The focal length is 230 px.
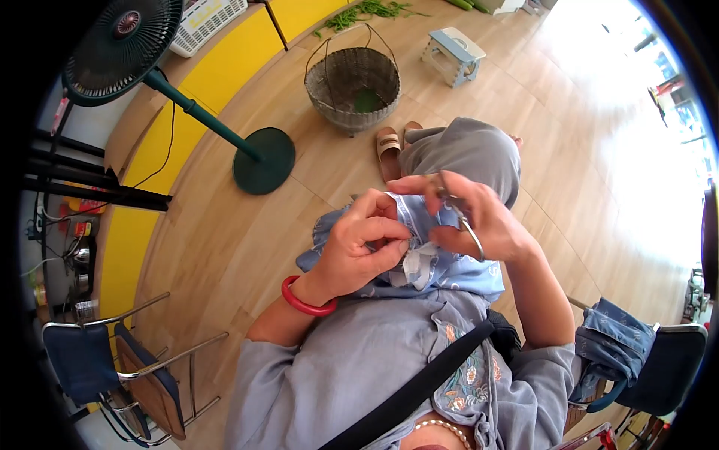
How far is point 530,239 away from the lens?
0.639ft

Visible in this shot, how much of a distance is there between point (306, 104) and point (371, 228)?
934 mm

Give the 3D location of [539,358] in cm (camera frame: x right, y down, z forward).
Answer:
(22.9, 16.1, 21.5)

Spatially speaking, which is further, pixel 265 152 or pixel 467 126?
pixel 265 152

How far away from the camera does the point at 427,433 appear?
0.486 feet

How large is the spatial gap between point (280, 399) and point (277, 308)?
0.436 feet

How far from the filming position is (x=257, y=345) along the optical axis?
278 mm

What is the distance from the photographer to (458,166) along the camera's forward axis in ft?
0.943

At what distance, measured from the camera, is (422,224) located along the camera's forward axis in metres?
0.261

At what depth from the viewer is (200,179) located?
2.840 ft

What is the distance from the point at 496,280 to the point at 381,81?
89.2 cm

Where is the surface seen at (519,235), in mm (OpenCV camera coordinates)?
(143, -4, 185)

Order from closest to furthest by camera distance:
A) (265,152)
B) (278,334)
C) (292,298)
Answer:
(292,298)
(278,334)
(265,152)

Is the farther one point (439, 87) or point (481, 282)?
point (439, 87)

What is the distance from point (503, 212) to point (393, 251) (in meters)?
0.111

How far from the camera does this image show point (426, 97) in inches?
34.37

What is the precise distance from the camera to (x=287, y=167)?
870mm

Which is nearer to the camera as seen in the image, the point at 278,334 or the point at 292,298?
the point at 292,298

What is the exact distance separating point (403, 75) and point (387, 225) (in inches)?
40.68

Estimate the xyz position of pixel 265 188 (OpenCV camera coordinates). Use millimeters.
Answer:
(-437, -213, 861)

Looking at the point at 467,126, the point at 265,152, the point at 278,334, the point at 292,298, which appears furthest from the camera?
the point at 265,152

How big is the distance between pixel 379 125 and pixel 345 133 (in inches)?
5.86

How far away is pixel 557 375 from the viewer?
0.175m
